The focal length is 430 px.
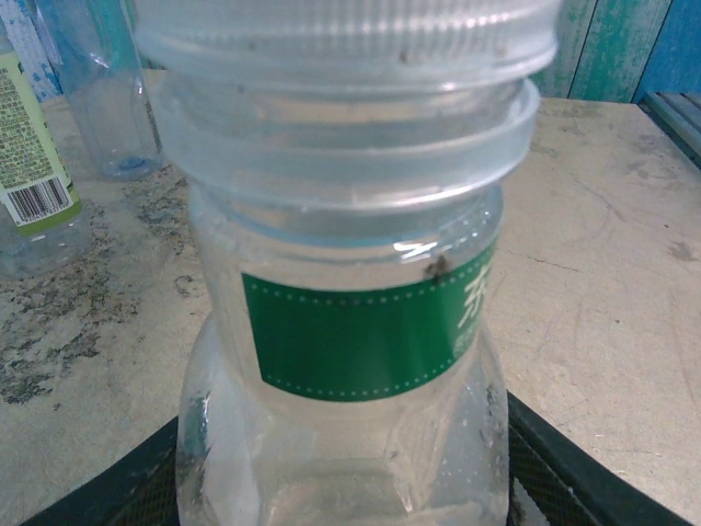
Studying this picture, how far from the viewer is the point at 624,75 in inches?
21.86

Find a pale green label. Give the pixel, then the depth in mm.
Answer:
(27, 164), 219 mm

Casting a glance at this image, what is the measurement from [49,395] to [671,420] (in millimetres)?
269

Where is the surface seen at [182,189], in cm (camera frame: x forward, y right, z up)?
(33.9, -13.5, 5.9)

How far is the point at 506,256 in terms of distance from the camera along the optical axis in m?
0.27

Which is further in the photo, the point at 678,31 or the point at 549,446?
the point at 678,31

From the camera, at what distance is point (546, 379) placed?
0.20 metres

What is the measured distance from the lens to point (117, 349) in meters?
0.21

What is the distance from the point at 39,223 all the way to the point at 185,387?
0.14 m

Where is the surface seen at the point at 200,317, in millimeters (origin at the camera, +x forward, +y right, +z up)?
(225, -80, -28)

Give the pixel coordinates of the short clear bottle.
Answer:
(351, 329)

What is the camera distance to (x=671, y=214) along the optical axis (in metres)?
0.31

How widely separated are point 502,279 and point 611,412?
3.61 inches

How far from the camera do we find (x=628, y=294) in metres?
0.24

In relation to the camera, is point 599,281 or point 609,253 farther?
point 609,253

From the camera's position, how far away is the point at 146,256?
0.27m

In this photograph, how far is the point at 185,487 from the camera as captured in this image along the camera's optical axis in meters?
0.07

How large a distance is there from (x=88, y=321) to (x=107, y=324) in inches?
0.45

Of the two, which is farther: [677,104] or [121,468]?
[677,104]
